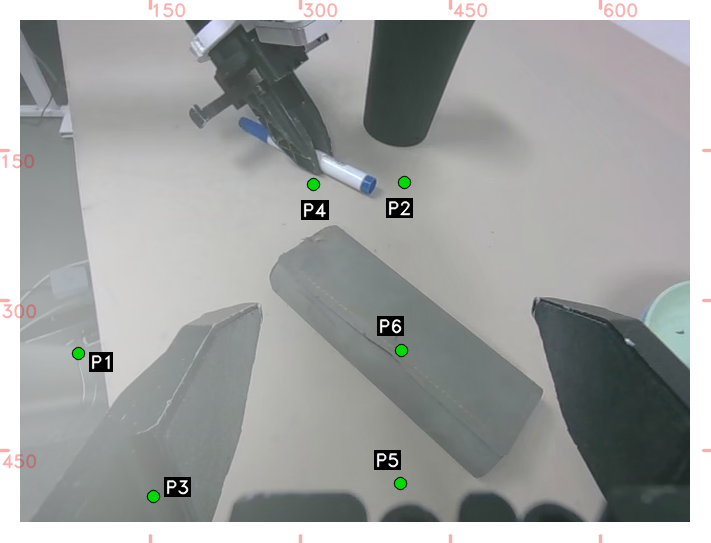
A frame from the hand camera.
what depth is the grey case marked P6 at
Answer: roughly 21.1 cm
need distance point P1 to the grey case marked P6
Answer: roughly 36.0 cm
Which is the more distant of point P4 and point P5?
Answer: point P4
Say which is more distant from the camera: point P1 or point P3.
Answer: point P1
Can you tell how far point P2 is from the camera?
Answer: roughly 31.9 cm
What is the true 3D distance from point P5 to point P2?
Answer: roughly 21.2 cm
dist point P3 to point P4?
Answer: roughly 26.5 cm
